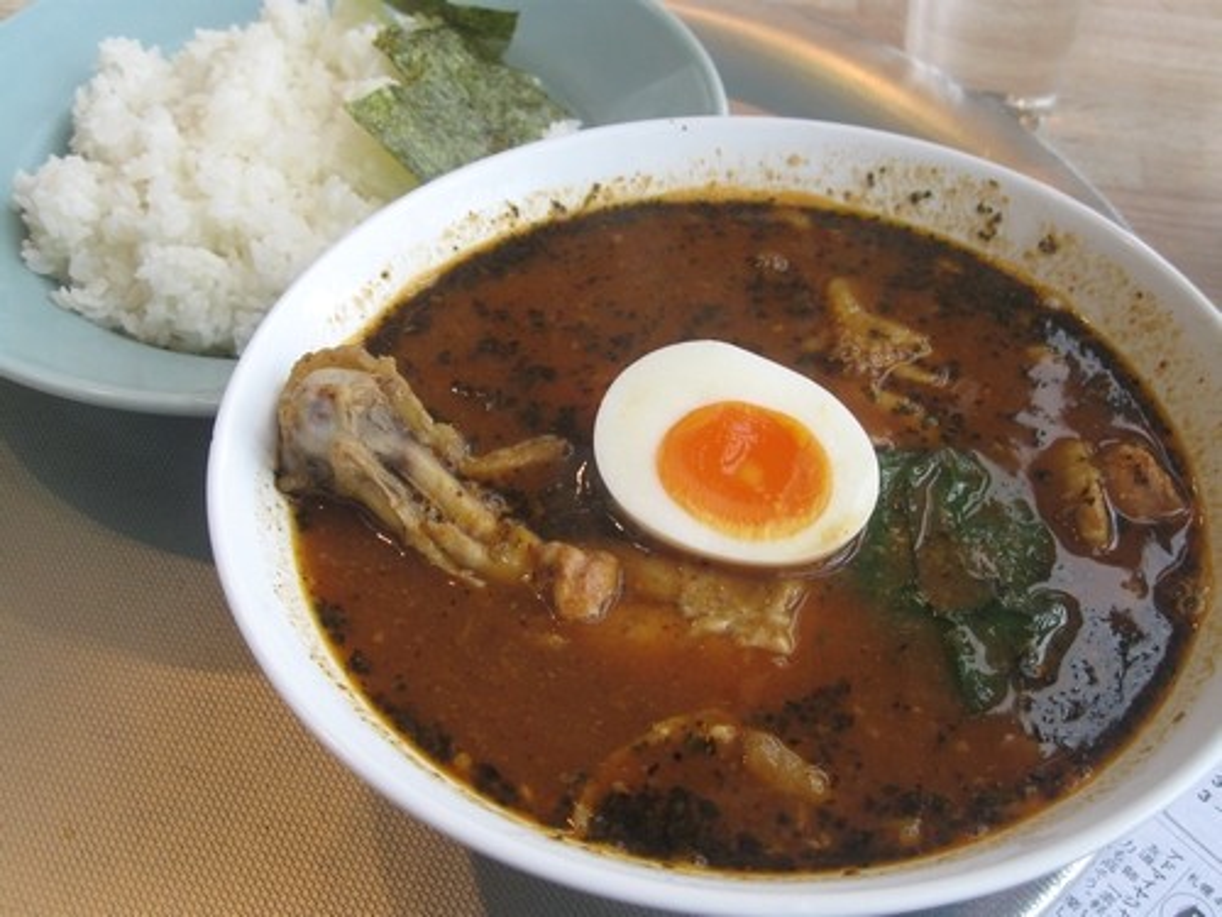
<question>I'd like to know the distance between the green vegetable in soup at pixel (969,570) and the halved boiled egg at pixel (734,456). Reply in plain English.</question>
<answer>Roughly 5.0 cm.</answer>
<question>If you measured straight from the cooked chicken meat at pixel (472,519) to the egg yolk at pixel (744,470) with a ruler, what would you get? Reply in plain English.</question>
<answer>Close to 5.4 cm.</answer>
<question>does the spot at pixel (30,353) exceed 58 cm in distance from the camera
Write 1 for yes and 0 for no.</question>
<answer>0</answer>
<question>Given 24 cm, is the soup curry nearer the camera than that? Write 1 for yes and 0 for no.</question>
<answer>0</answer>
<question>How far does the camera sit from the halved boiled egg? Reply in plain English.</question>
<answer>About 37.1 cm from the camera.</answer>
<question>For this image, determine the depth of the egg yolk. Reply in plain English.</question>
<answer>It's 36.9 cm away.</answer>
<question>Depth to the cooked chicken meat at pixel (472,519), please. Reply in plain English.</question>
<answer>Looks like 35.7 cm.</answer>
